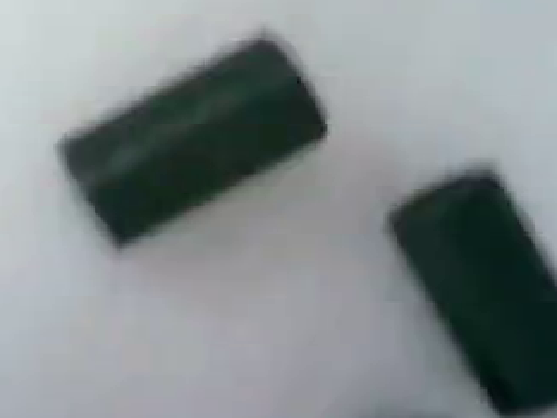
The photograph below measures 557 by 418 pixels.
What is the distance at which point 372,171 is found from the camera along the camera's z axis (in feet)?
0.860

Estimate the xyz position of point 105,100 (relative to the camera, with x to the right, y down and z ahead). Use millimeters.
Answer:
(-57, -36, 252)

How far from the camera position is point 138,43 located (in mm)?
253

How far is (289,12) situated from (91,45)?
6.7 cm

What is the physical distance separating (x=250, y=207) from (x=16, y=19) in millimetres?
100

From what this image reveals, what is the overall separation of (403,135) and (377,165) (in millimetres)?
13

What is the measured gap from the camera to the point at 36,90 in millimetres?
249

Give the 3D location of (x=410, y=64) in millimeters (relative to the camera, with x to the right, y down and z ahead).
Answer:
(44, -48, 264)

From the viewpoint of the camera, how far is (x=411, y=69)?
10.39 inches

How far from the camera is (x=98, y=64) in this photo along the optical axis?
0.826ft

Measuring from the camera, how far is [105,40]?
9.93 inches

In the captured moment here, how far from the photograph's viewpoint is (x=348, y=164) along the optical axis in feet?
0.857

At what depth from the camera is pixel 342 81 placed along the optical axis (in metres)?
0.261

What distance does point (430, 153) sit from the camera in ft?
0.867

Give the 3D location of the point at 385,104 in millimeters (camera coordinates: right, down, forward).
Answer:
(36, -35, 263)
